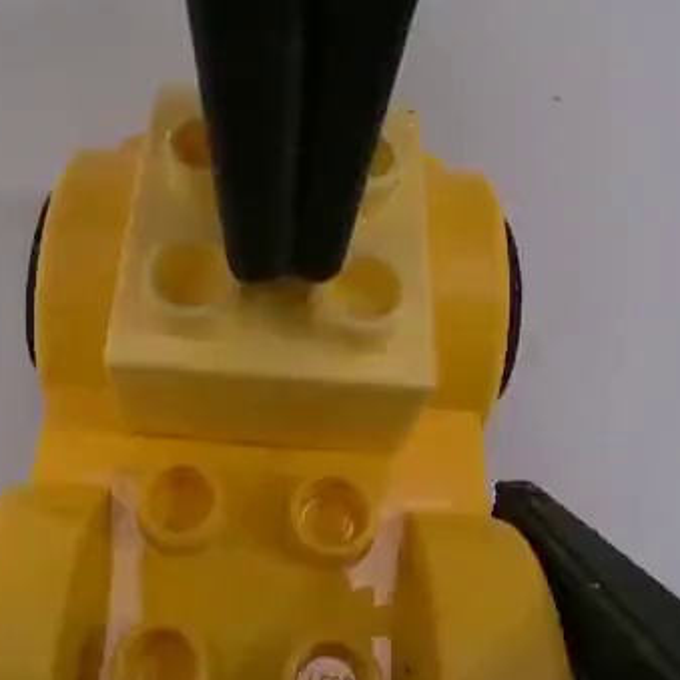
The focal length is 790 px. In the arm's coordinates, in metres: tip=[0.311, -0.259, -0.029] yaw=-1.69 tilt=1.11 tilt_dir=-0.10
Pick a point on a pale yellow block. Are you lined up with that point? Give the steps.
Pale yellow block: pixel (273, 382)
Where the gripper would land, going straight down: (247, 530)
Offset right in the picture ≈ 0.003 m
Offset up in the picture ≈ 0.005 m
Picture right, in the arm's axes = (cos(yaw), sin(yaw)) = (cos(-1.69), sin(-1.69)) = (-0.119, -0.993)
Picture up, in the arm's axes = (-sin(yaw), cos(yaw)) = (0.993, -0.119)
Move = offset right · picture right + offset up · picture up = 0.003 · (-0.119, -0.993) + 0.005 · (0.993, -0.119) = (0.005, -0.004) m
Target = tip + move = (0.311, -0.259) + (0.005, -0.004) = (0.316, -0.263) m
Distance to move = √(0.005² + (-0.004)²) = 0.006 m
Lined up (within 0.02 m)? 0.006 < 0.02, so yes
